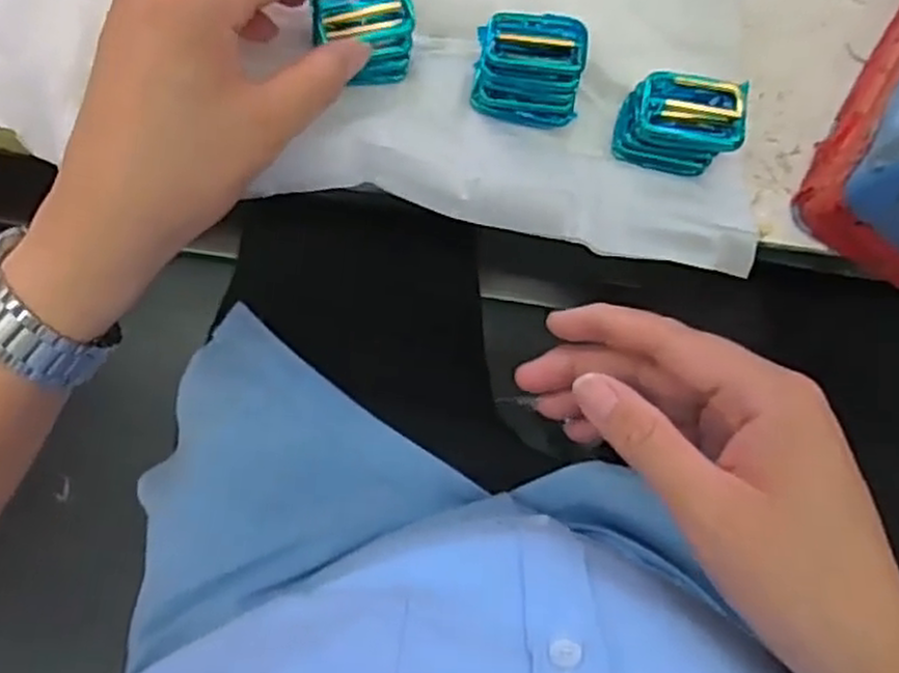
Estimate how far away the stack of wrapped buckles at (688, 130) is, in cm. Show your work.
Edges: (614, 123), (745, 123)
True size ≈ 5.8 cm
Size in the image = 745 - 614 = 131 px
Focal length ≈ 780 px
Depth = focal length · true size / size in the image = 780 · 5.8 / 131 = 34.5 cm
